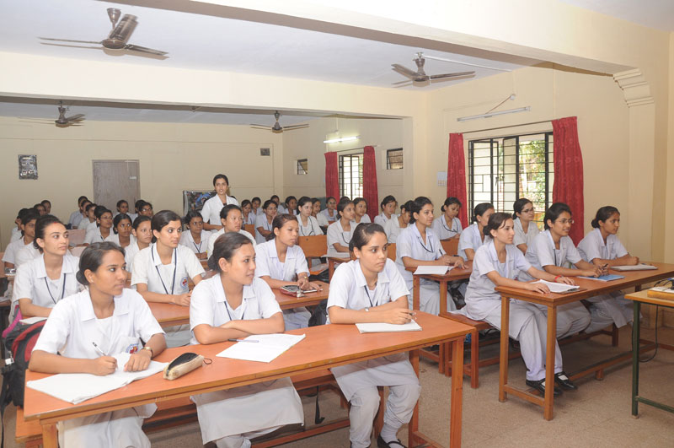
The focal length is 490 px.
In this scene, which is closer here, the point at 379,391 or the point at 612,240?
the point at 379,391

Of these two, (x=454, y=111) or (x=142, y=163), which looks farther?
(x=142, y=163)

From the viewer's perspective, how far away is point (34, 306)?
10.8ft

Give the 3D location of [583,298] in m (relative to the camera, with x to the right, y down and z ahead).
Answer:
(1.81, 0.55, 3.63)

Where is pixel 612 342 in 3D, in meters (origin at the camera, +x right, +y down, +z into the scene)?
(2.84, 1.22, 5.11)

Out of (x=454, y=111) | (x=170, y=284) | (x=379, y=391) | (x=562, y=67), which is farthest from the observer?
(x=454, y=111)

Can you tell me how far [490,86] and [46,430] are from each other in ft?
25.0

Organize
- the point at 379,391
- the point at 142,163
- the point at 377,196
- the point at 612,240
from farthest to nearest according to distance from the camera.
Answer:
the point at 142,163
the point at 377,196
the point at 612,240
the point at 379,391

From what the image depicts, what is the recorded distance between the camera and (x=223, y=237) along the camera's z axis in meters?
2.71

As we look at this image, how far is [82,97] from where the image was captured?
258 inches

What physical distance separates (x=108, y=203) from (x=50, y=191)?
51.8 inches

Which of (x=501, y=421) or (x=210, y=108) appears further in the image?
(x=210, y=108)

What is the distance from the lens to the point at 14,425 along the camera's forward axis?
3514 mm

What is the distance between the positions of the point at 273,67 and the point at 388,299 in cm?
497

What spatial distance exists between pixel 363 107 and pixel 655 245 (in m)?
4.82

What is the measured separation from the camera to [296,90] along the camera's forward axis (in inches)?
313

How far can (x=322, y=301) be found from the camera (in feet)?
12.7

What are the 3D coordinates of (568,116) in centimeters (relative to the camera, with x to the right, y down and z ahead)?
(321, -149, 686)

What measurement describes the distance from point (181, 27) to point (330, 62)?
2221 mm

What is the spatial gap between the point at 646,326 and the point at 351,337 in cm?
487

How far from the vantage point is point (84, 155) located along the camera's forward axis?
12.4m

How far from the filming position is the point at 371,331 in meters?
2.57

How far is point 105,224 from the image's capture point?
21.8ft
